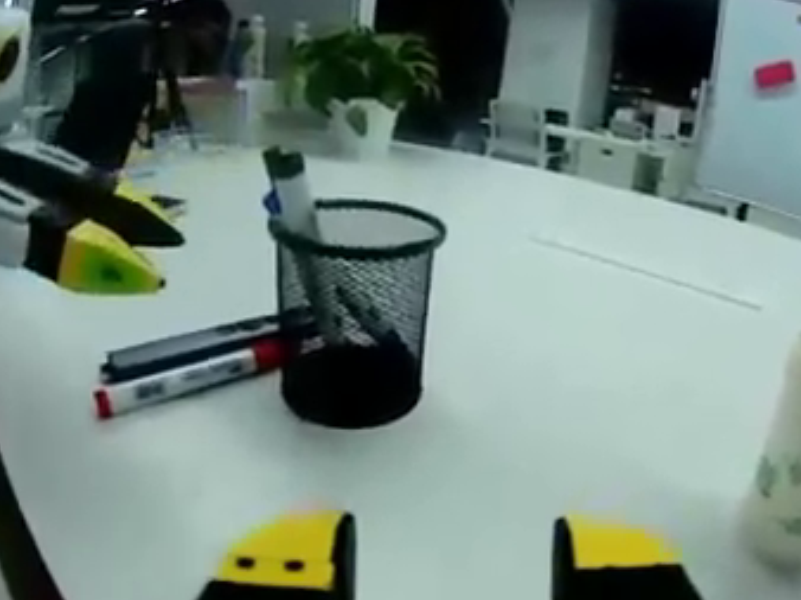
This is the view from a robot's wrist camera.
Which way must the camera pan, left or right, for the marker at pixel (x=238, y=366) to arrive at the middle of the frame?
left
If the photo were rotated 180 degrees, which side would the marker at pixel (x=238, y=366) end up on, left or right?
right
